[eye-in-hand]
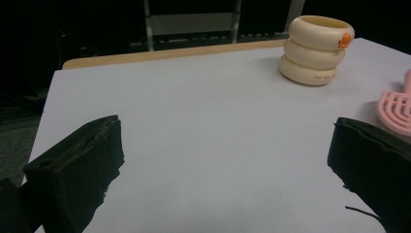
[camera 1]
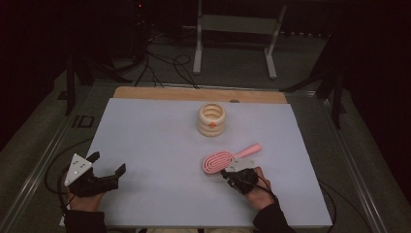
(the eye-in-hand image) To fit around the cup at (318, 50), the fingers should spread 9.8 cm.
